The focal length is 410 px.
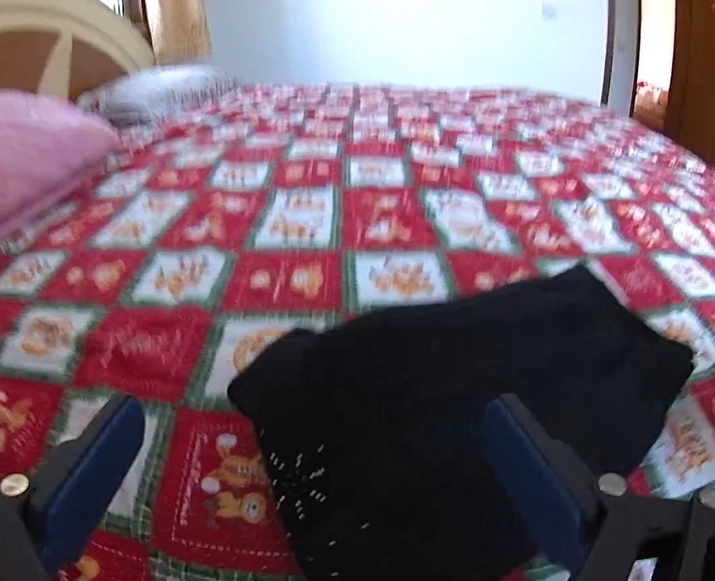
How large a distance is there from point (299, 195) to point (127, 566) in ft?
1.424

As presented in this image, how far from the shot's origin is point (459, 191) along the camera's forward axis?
1.704 feet

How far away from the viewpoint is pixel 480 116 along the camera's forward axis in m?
0.929

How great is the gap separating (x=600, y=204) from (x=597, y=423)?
41.3cm

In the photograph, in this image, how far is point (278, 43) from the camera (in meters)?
1.982

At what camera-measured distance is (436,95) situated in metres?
1.178

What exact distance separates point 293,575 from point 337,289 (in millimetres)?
222

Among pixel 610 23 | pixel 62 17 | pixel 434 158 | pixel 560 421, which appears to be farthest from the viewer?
pixel 610 23

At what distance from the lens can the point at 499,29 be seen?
6.288 feet

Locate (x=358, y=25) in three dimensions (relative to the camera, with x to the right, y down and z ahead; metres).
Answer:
(0.041, -1.452, 1.936)

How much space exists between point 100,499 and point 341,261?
31.1 cm

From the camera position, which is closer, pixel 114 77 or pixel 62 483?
pixel 62 483

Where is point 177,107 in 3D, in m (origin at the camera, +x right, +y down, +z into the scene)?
(-0.484, -0.505, 0.970)

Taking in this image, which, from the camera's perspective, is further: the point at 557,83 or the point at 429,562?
the point at 557,83

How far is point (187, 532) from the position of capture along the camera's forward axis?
17.1 cm

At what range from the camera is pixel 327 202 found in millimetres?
479

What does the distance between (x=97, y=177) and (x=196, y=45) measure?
127.5cm

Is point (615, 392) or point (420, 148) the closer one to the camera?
point (615, 392)

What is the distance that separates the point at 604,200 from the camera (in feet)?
1.721

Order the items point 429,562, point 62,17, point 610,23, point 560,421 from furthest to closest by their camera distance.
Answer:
point 610,23 → point 62,17 → point 560,421 → point 429,562

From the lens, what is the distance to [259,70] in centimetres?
207.3

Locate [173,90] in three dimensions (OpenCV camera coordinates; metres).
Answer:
(-0.514, -0.574, 0.990)

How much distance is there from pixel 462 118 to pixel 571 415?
82.8 centimetres
